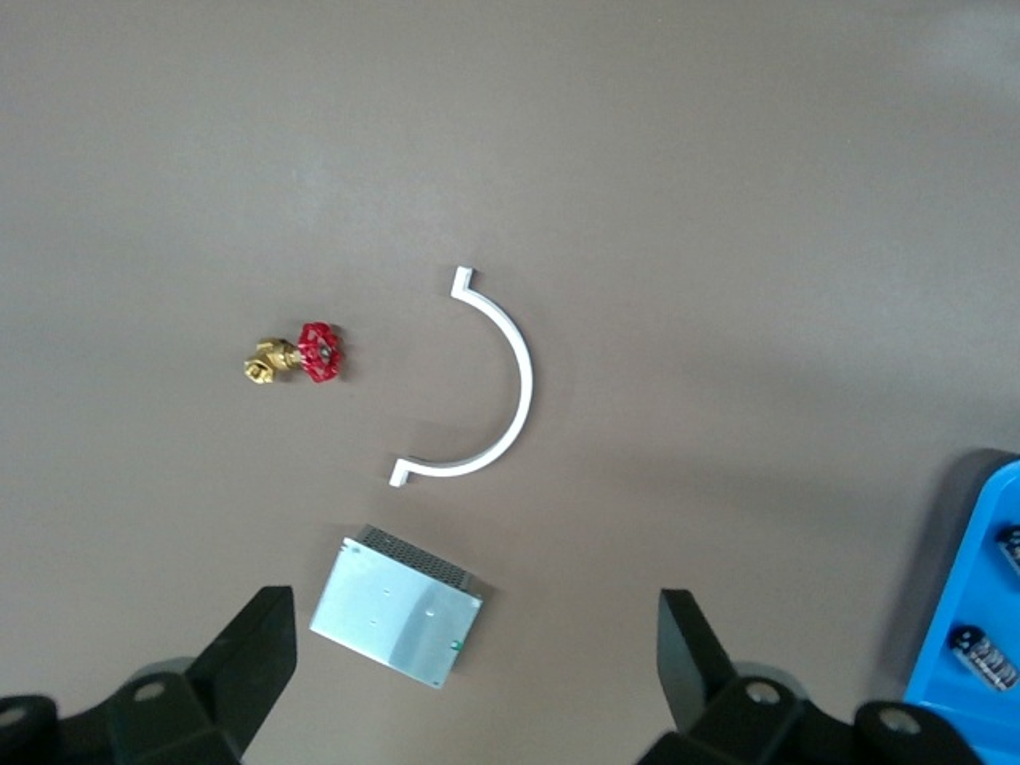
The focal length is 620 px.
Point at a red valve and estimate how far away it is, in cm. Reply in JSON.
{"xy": [316, 343], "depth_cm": 50.4}
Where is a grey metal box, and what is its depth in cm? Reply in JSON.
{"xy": [399, 604], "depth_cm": 54.0}
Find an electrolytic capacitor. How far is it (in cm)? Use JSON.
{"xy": [972, 646], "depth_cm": 50.8}
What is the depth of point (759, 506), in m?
0.533
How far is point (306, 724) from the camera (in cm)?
61.0
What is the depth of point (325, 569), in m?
0.581
